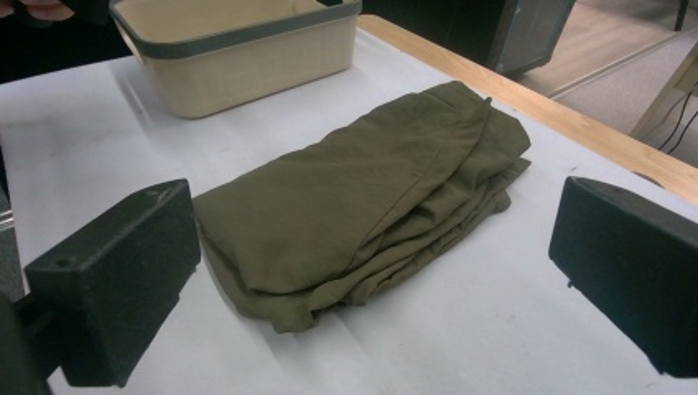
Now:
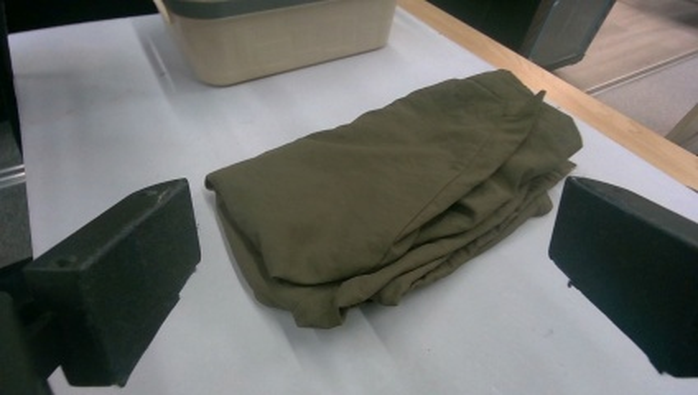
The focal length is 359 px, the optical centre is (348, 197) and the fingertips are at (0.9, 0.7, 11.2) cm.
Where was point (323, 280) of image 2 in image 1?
[297, 288]
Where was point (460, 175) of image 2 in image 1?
[418, 181]
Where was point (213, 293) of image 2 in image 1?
[197, 311]
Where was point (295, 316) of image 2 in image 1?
[273, 324]
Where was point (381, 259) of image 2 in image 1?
[348, 264]
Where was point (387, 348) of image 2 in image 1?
[362, 345]
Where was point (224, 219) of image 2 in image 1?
[205, 242]
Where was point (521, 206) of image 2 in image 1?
[479, 204]
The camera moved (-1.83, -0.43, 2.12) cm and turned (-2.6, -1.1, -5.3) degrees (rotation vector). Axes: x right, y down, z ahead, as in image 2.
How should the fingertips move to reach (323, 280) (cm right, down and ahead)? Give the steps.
Same point in image 1: (297, 288)
Lens distortion: small
Corrected for the turn = (297, 288) rotated by (2.6, 1.1, 5.3) degrees = (297, 266)
Shift in x = 297 - 323 = -26 px
Pixels from centre = 297 - 348 = -51 px
Depth = (focal length * move right - pixels from centre * move ahead) / shift = (359 * (-1.83) - (-51) * 2.12) / (-26) = (-656.97 - (-108.12)) / (-26) = -548.85 / (-26) = 21.1 cm
Right of the camera = (x - centre x) * depth / focal length = (323 - 348) * 21.1 / 359 = -1.5 cm
Down from the camera = (y - centre y) * depth / focal length = (280 - 197) * 21.1 / 359 = 4.9 cm
From the fingertips = (right, down, depth) - fingertips = (-1.5, 4.9, 21.1) - (0.9, 0.7, 11.2) = (-2.4, 4.2, 9.9) cm
Between the fingers? no
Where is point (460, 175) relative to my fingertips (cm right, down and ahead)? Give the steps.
Same point in image 1: (418, 181)
Lens distortion: small
Corrected for the turn = (418, 181) rotated by (2.6, 1.1, 5.3) degrees = (427, 171)
Shift in x = 427 - 460 = -33 px
Pixels from centre = 427 - 348 = 79 px
Depth = (focal length * move right - pixels from centre * move ahead) / shift = (359 * (-1.83) - 79 * 2.12) / (-33) = (-656.97 - 167.48) / (-33) = -824.45 / (-33) = 25.0 cm
Right of the camera = (x - centre x) * depth / focal length = (460 - 348) * 25.0 / 359 = 7.8 cm
Down from the camera = (y - centre y) * depth / focal length = (175 - 197) * 25.0 / 359 = -1.5 cm
From the fingertips = (right, down, depth) - fingertips = (7.8, -1.5, 25.0) - (0.9, 0.7, 11.2) = (6.9, -2.2, 13.8) cm
Between the fingers? no
